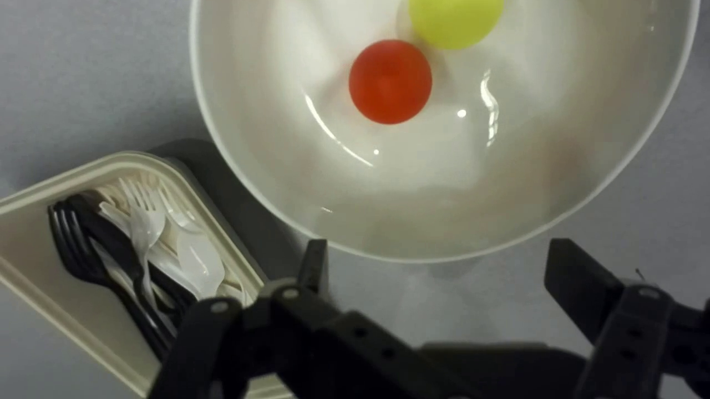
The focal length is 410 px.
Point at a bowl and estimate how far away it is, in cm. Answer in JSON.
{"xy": [432, 222], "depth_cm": 21.6}
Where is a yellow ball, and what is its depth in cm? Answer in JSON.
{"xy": [455, 20], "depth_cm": 17.6}
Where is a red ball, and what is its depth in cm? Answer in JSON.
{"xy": [389, 82], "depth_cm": 18.4}
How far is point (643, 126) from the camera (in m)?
0.158
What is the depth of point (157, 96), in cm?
24.1
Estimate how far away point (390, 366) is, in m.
0.081
